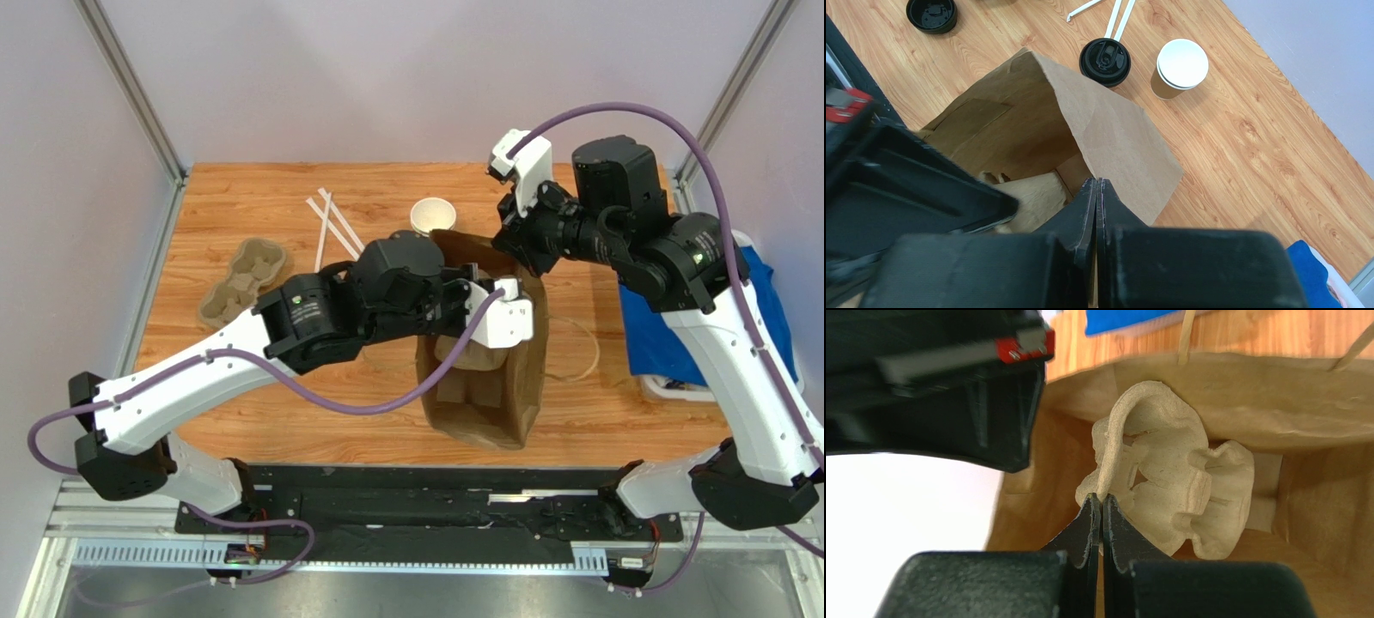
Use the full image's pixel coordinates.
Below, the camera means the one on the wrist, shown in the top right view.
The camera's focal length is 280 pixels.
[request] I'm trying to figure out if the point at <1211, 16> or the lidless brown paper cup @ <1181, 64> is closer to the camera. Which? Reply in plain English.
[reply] Pretty sure it's the lidless brown paper cup @ <1181, 64>.
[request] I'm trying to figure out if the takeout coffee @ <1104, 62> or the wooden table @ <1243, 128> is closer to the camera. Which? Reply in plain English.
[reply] Pretty sure it's the takeout coffee.
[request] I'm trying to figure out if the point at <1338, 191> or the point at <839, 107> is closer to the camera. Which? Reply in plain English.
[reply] Pretty sure it's the point at <839, 107>.
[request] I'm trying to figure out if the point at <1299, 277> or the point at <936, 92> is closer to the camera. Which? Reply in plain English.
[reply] Pretty sure it's the point at <1299, 277>.
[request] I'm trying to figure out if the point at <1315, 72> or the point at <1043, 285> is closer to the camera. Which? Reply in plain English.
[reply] Pretty sure it's the point at <1043, 285>.
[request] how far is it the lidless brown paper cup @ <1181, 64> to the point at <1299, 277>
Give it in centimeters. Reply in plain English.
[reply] Roughly 37.9 cm in a straight line.
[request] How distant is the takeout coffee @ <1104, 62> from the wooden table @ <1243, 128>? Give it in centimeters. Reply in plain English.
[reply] approx 33.6 cm
